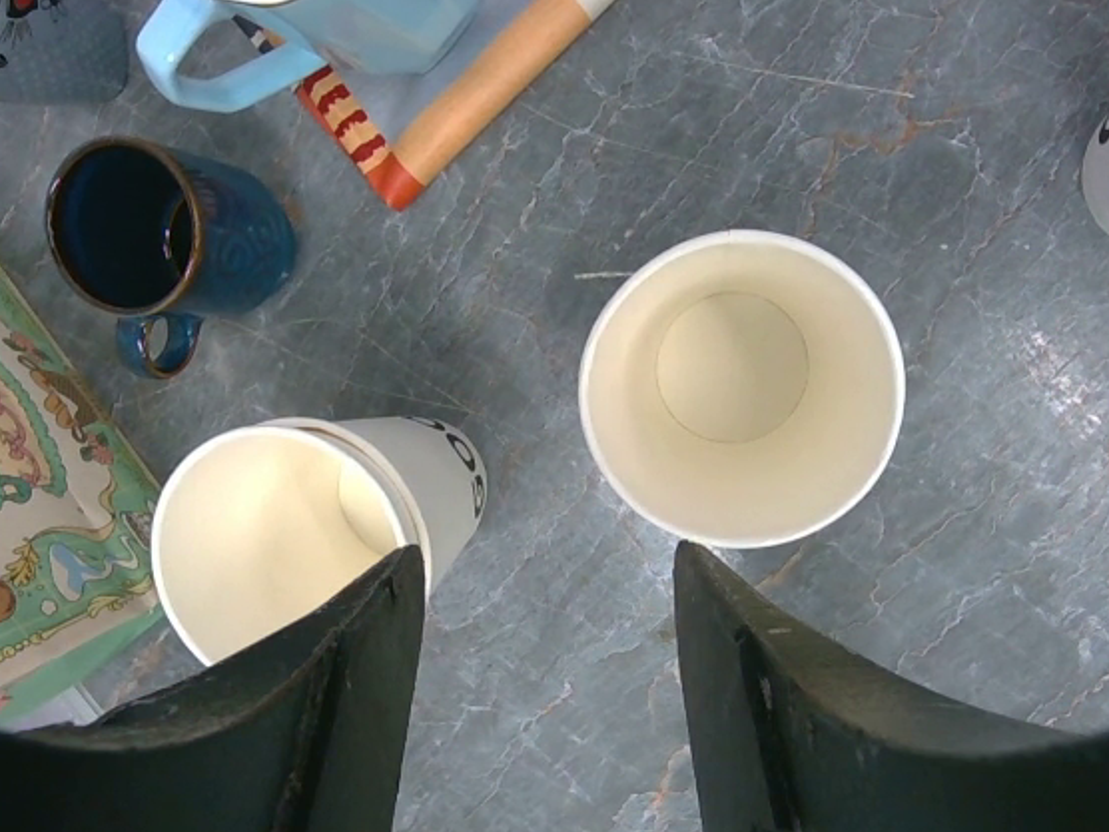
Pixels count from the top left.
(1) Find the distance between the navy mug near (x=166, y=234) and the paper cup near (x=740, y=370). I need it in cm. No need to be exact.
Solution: About 25 centimetres
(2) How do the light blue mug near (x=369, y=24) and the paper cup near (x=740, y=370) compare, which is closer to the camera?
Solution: The light blue mug
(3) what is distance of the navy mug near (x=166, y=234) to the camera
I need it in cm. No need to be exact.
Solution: About 34 centimetres
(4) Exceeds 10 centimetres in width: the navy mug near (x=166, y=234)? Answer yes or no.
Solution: No
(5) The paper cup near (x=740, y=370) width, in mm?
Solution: About 88 millimetres
